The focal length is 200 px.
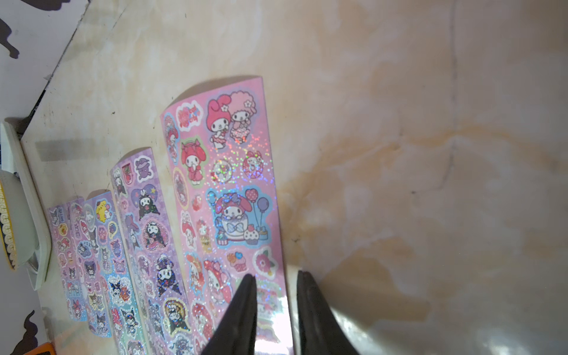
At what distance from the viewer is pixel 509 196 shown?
0.187 ft

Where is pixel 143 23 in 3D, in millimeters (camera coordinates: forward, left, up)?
(143, 96, 99)

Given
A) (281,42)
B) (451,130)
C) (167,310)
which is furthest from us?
(167,310)

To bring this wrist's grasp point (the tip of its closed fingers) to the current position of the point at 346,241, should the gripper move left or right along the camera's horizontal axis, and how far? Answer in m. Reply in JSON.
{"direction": "right", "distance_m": 0.028}

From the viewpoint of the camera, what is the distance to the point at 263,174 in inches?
3.97

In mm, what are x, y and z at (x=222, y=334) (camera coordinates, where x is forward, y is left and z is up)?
(61, 17, -47)

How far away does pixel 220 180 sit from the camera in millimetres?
116

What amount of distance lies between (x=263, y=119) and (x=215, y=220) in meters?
0.063

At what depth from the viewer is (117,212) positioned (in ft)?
0.661

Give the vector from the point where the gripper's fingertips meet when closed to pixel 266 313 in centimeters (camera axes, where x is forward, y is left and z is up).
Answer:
(1.4, 0.6, -2.3)

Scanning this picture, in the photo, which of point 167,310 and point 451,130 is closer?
point 451,130

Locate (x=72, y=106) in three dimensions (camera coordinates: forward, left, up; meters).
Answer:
(0.236, 0.244, 0.072)

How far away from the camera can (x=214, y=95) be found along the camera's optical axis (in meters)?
0.111

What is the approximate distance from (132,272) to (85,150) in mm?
143

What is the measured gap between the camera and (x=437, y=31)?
6.1 centimetres

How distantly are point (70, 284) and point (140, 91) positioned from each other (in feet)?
1.169

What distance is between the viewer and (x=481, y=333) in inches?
2.50

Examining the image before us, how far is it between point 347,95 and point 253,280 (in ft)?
0.278

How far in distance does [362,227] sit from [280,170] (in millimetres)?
42

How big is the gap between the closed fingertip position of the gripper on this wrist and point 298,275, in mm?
11

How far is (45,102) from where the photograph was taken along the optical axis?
0.961 feet

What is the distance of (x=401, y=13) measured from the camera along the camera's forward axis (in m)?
0.065

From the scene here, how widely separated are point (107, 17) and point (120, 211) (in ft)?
0.522

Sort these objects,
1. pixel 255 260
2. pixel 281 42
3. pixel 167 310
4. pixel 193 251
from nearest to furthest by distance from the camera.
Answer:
pixel 281 42, pixel 255 260, pixel 193 251, pixel 167 310

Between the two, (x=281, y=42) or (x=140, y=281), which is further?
(x=140, y=281)

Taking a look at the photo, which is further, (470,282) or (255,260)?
(255,260)

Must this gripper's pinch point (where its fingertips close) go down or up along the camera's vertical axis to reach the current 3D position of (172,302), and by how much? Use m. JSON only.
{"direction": "down", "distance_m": 0.048}
